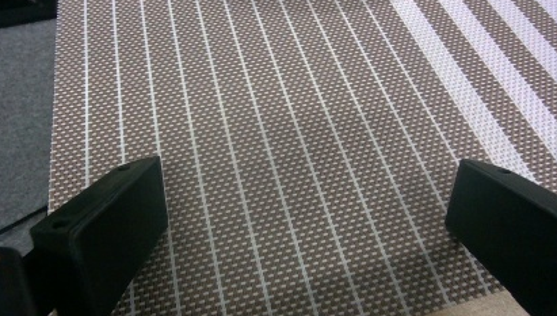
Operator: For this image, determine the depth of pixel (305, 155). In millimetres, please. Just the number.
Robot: 106
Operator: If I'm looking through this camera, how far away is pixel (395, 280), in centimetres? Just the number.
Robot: 8.8
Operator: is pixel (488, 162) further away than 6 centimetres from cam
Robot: Yes
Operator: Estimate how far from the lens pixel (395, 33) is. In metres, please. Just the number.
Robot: 0.131
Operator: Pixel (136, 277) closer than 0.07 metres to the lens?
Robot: No
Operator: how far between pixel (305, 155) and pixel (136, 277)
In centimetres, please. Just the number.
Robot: 6.7
